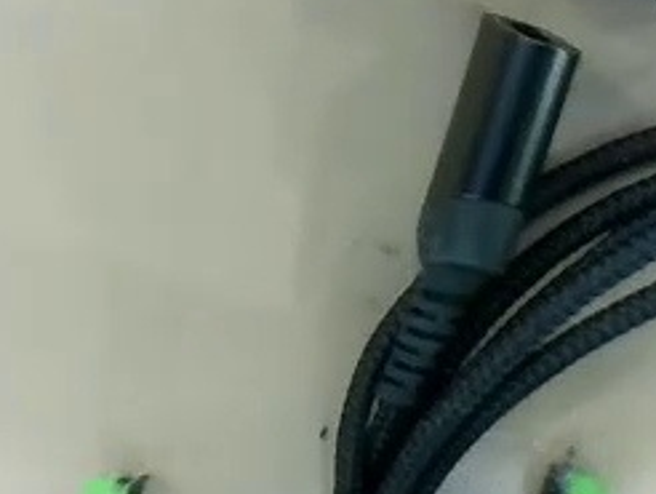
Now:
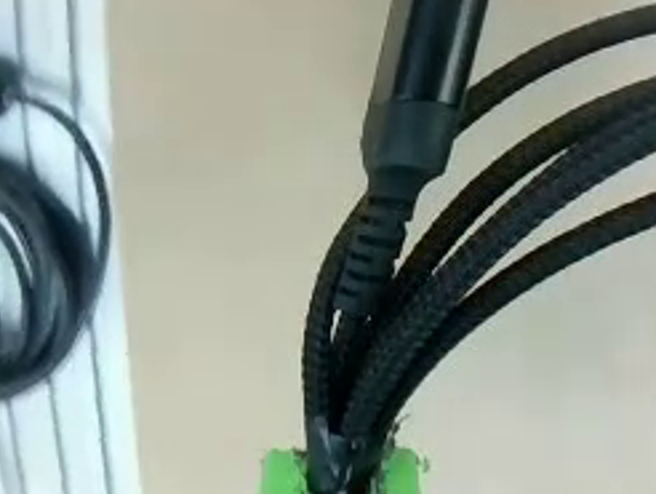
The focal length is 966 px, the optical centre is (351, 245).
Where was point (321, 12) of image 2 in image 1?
out of view
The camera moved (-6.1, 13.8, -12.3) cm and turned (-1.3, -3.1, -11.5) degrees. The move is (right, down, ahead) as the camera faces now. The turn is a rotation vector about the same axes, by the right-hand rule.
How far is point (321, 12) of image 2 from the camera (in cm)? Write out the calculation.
Same point in image 1: out of view, so can't triangulate
Estimated depth ≈ 30.0 cm
